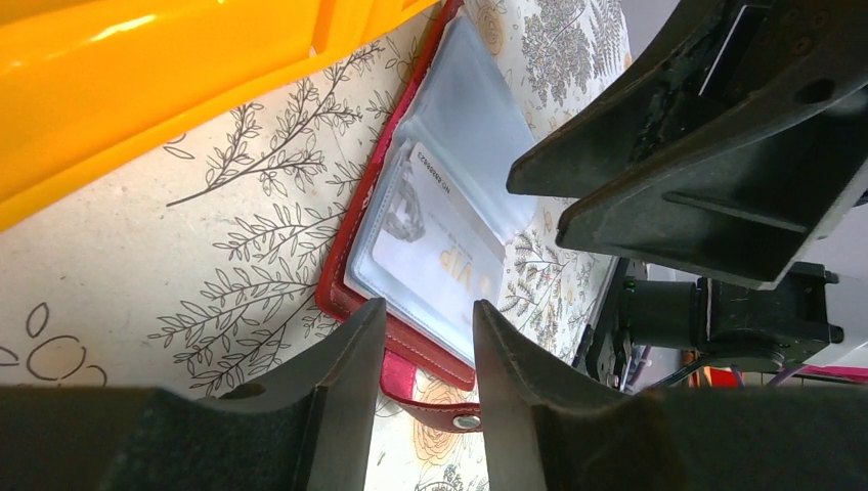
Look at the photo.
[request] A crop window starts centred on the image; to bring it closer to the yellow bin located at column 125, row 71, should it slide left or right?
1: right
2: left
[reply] 2
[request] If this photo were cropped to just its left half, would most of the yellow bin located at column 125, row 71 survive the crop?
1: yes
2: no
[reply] 1
